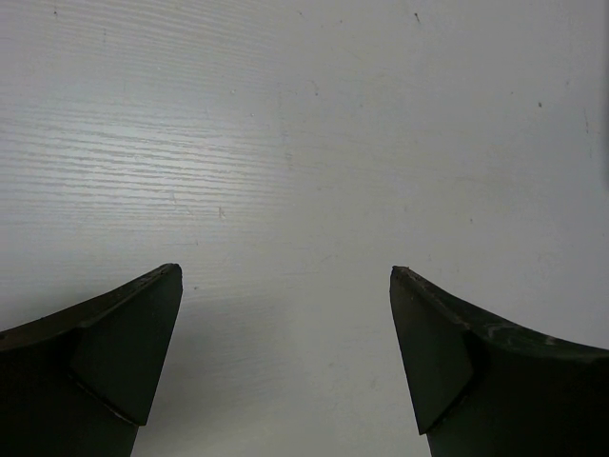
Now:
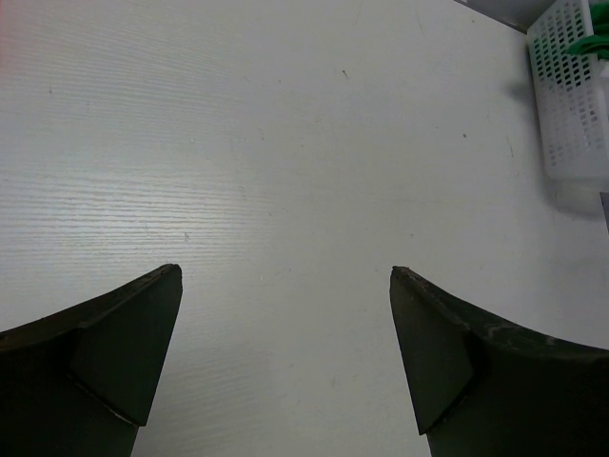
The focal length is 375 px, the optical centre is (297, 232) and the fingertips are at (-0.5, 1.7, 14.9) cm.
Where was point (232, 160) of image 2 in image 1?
[279, 119]
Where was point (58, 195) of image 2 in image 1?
[66, 154]
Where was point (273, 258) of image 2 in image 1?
[319, 242]
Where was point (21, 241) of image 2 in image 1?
[20, 211]
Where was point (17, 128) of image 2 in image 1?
[12, 60]
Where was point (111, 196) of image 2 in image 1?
[132, 158]
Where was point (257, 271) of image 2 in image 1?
[300, 257]
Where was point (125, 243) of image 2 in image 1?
[147, 217]
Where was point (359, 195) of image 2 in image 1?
[418, 171]
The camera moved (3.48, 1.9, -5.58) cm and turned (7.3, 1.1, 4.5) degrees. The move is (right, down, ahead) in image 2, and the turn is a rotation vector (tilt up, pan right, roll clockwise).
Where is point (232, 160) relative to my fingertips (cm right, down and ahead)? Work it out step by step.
Same point in image 1: (279, 119)
Lens distortion: small
Without the rotation = (279, 119) rotated by (-7.3, -1.1, -4.5) degrees = (266, 171)
Parallax in x = 266 − 232 = 34 px
Pixels from centre = 266 − 297 = -31 px
Depth = (focal length × move right − pixels from centre × move ahead) / parallax = (375 × 3.48 − (-31) × (-5.58)) / 34 = (1305 − 172.98) / 34 = 1132.02 / 34 = 33.3 cm
Right of the camera = (x − centre x) × depth / focal length = (232 − 297) × 33.3 / 375 = -5.8 cm
Down from the camera = (y − centre y) × depth / focal length = (160 − 232) × 33.3 / 375 = -6.4 cm
Offset = (right, down, depth) − fingertips = (-5.8, -6.4, 33.3) − (-0.5, 1.7, 14.9) = (-5.3, -8.1, 18.4) cm
Between the fingers? no
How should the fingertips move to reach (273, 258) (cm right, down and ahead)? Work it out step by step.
Same point in image 1: (319, 242)
Lens distortion: small
Without the rotation = (319, 242) rotated by (-7.3, -1.1, -4.5) degrees = (315, 289)
Parallax in x = 315 − 273 = 42 px
Pixels from centre = 315 − 297 = 18 px
Depth = (focal length × move right − pixels from centre × move ahead) / parallax = (375 × 3.48 − 18 × (-5.58)) / 42 = (1305 − (-100.44)) / 42 = 1405.44 / 42 = 33.5 cm
Right of the camera = (x − centre x) × depth / focal length = (273 − 297) × 33.5 / 375 = -2.1 cm
Down from the camera = (y − centre y) × depth / focal length = (258 − 232) × 33.5 / 375 = 2.3 cm
Offset = (right, down, depth) − fingertips = (-2.1, 2.3, 33.5) − (-0.5, 1.7, 14.9) = (-1.6, 0.6, 18.6) cm
Between the fingers? no
